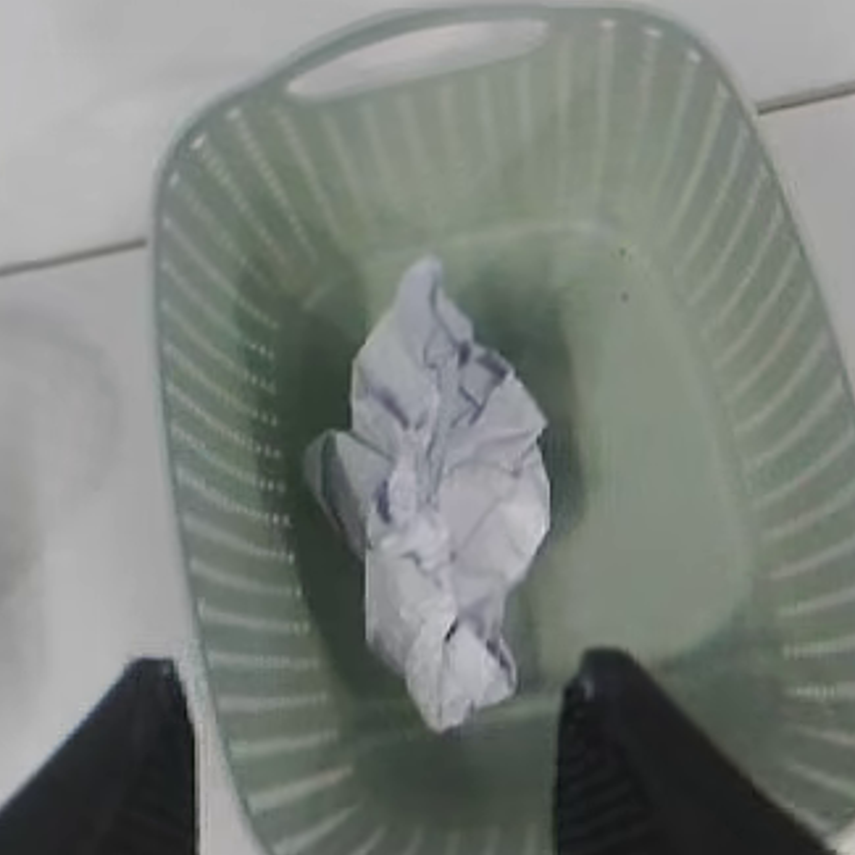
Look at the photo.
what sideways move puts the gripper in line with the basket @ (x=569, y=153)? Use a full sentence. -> Seen from the wrist camera, the basket @ (x=569, y=153) is offset from the fingertips by 2.5 inches right.
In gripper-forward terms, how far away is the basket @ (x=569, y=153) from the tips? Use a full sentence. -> Only counting the approach direction, the basket @ (x=569, y=153) is forward of the fingertip plane by 10.5 inches.
